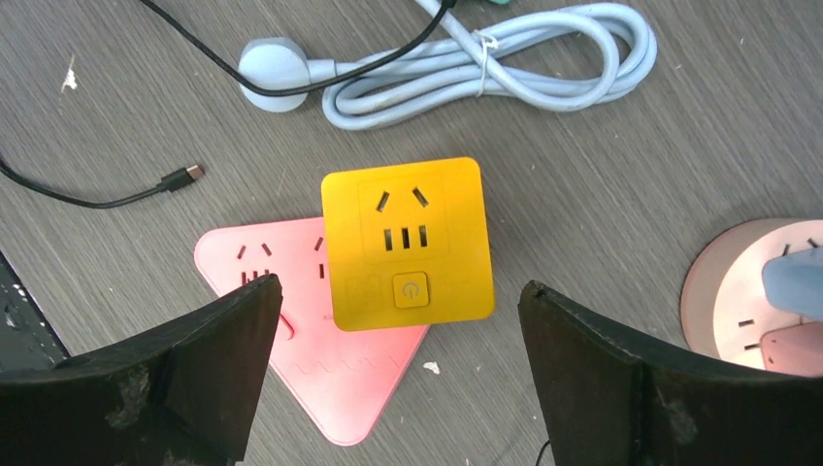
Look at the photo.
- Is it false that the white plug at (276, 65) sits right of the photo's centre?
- Yes
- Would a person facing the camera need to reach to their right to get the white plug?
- Yes
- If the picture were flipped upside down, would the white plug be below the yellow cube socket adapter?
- Yes
